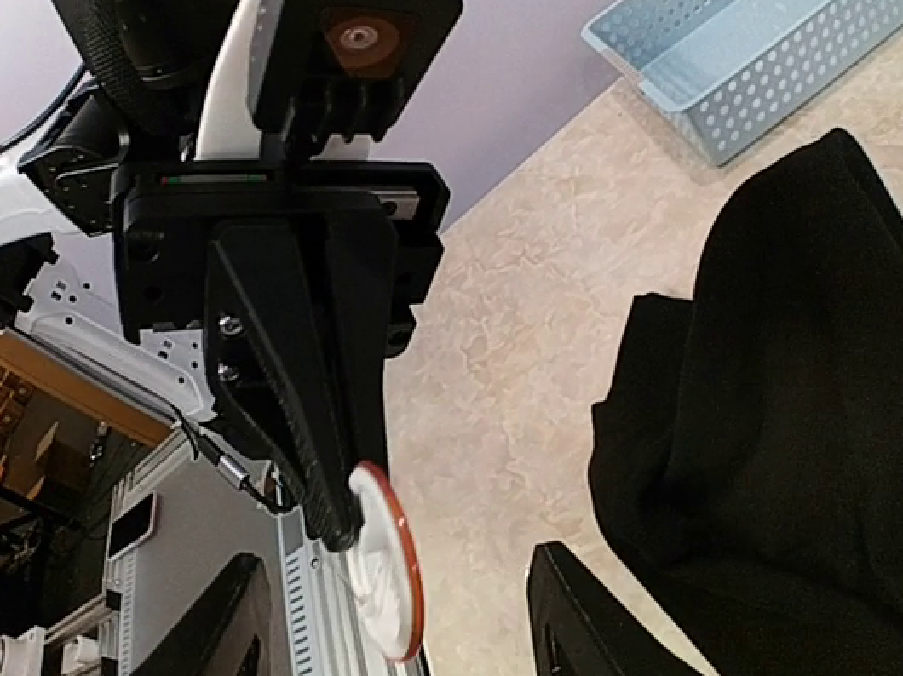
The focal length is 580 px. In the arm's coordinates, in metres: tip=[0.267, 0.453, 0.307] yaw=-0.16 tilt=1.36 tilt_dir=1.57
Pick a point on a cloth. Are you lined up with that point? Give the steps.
Cloth: pixel (759, 465)
Going straight down, the gripper lands at: (401, 577)
Error right in the picture: about 0.066 m
Error up in the picture: about 0.088 m
Picture right, in the arm's axes = (cos(yaw), sin(yaw)) = (cos(-0.16), sin(-0.16)) = (0.987, -0.159)
Picture up, in the arm's axes = (-sin(yaw), cos(yaw)) = (0.159, 0.987)
Move = error right * picture right + error up * picture up = 0.066 * (0.987, -0.159) + 0.088 * (0.159, 0.987) = (0.079, 0.076) m
Goal = tip + move = (0.267, 0.453) + (0.079, 0.076) = (0.346, 0.529) m
Distance to move = sqrt(0.079^2 + 0.076^2) = 0.110 m
Lined up (within 0.02 m)? 0.110 >= 0.02, so no
